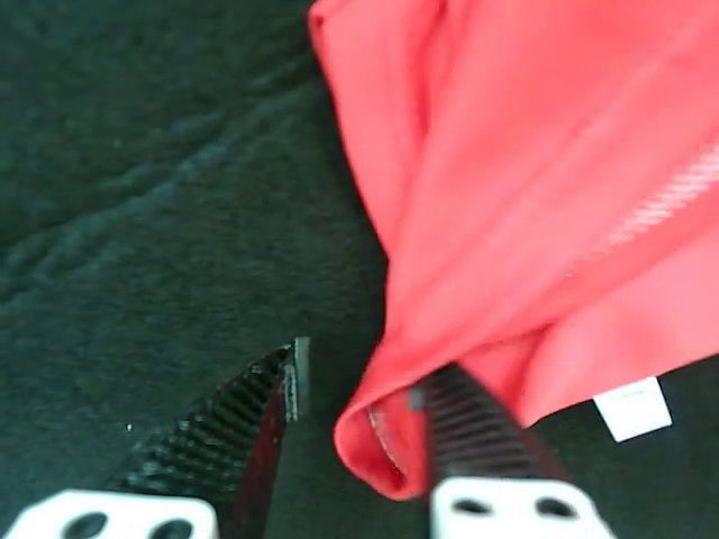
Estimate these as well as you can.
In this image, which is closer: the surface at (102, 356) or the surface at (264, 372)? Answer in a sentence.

The nearer one is the surface at (264, 372).

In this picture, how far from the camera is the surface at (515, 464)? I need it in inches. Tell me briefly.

Approximately 3.4 inches.

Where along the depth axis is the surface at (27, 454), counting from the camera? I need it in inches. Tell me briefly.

Maybe 6.0 inches.

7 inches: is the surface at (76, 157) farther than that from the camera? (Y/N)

N.

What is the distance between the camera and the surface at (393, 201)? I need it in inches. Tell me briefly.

About 4.5 inches from the camera.

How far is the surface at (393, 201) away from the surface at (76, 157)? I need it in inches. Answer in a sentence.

I get 2.8 inches.

